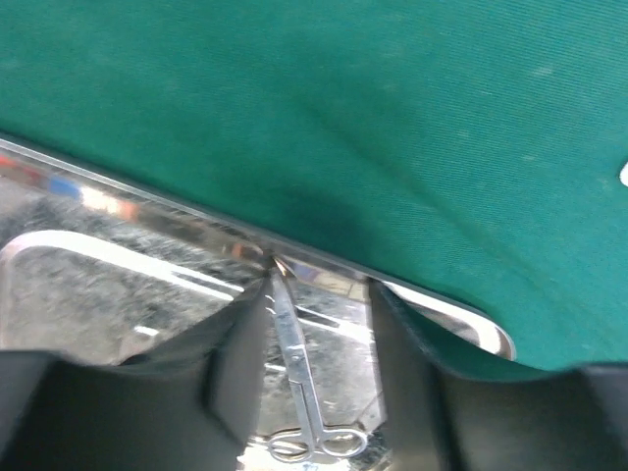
- range to the shiny rounded steel tray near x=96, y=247 from gripper tips: 3.2 inches.
